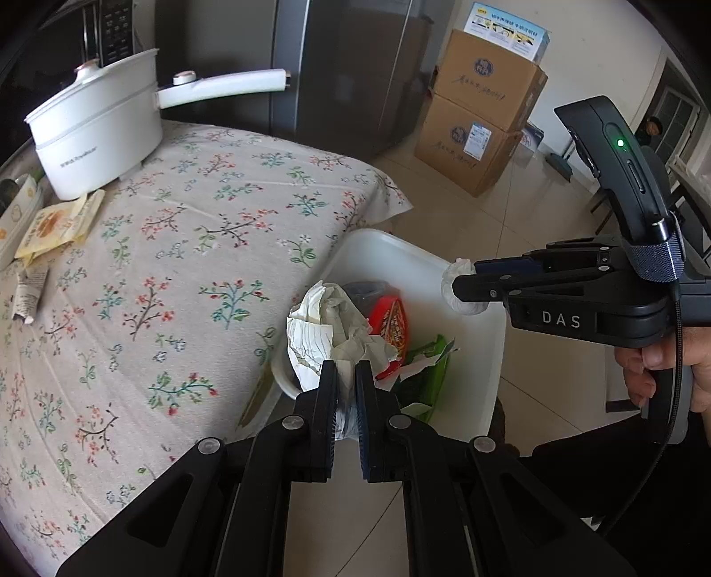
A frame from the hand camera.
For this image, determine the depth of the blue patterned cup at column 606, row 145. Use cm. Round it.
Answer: I don't see a blue patterned cup.
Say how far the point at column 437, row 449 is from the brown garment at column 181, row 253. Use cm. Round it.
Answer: I'd need a view that shows the brown garment, and this one doesn't.
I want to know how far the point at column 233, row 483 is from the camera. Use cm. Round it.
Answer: Around 6 centimeters.
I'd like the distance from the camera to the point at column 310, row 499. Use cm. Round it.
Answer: Roughly 37 centimeters.
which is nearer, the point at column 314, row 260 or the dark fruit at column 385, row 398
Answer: I can't answer that: there isn't a dark fruit in the photo.
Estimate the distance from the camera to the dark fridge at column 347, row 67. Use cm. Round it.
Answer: Around 43 centimeters.
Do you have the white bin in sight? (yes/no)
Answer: Yes.
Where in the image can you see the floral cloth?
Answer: column 178, row 266
